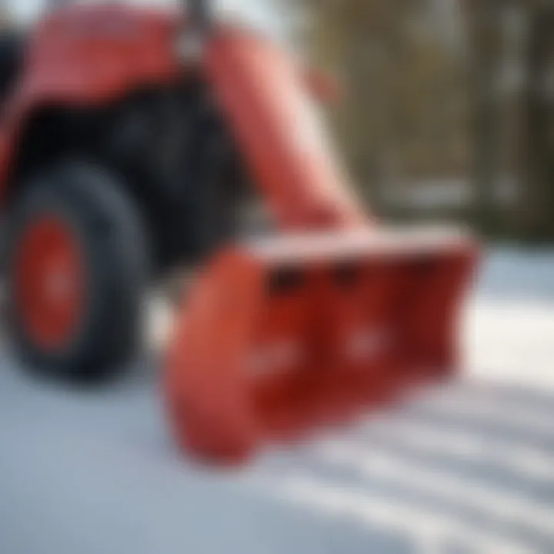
How far does the black rubber tire at <103, 271> sit from the snow blower auger housing at <311, 333> in m?

0.55

Is the spot at pixel <244, 121> out past 2 m from the camera?

Yep

Report the depth value at the spot at pixel <368, 281>. (in m)

3.17

